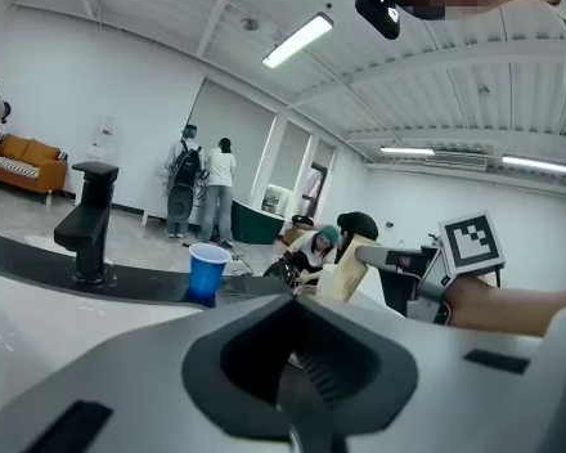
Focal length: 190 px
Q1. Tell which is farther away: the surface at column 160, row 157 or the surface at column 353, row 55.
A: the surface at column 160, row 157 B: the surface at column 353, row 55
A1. A: the surface at column 160, row 157

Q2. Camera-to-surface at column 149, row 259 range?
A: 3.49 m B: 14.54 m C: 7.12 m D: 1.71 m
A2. D: 1.71 m

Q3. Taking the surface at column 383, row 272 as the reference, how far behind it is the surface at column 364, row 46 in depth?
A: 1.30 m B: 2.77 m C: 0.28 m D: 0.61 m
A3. A: 1.30 m

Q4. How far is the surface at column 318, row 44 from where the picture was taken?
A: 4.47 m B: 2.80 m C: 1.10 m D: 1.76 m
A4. D: 1.76 m

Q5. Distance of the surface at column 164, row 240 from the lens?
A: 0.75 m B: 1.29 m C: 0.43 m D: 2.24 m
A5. D: 2.24 m

